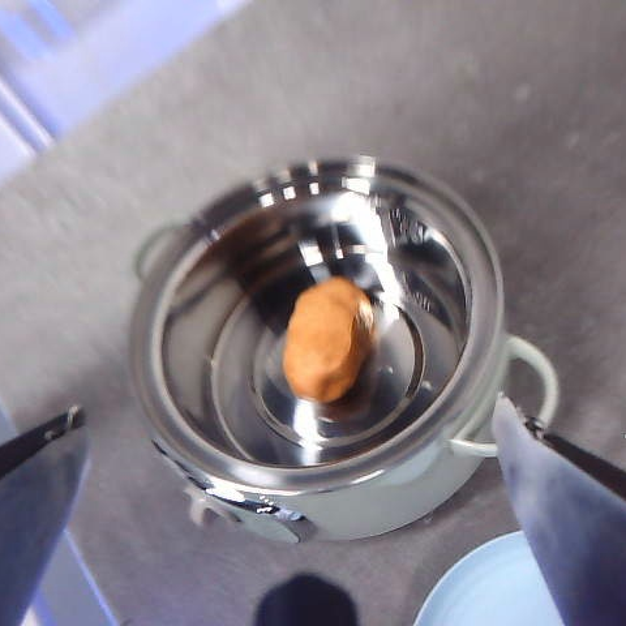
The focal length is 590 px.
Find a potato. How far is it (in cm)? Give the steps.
Position in the image: (327, 338)
Opposite edges: (308, 401), (349, 279)
Apparent size = √((349 − 308)² + (401 − 279)²) = 129 px
Physical size ≈ 8.9 cm
Distance = focal length × physical size / apparent size = 590 × 8.9 / 129 = 40.7 cm
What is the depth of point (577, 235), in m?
0.487
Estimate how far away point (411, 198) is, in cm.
39.3
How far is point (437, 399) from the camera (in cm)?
32.1
